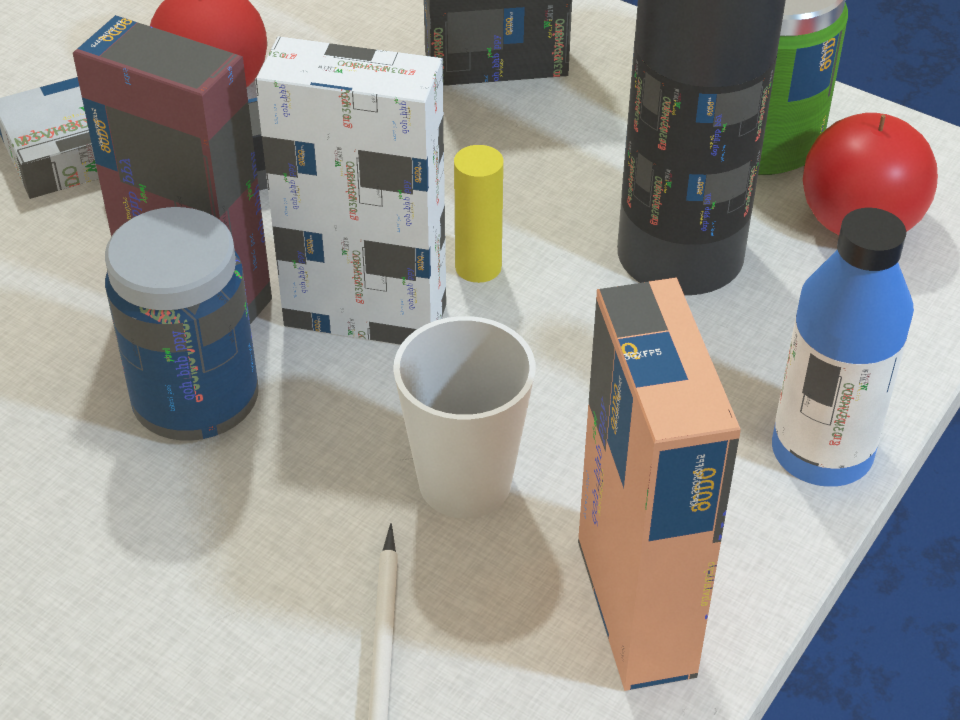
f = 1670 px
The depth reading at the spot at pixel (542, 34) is 43 inches.
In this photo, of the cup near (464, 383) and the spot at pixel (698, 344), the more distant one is the cup near (464, 383).
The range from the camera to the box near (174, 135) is 34 inches.
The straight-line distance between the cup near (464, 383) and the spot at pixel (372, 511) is 3 inches.
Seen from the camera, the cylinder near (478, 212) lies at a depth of 37 inches.
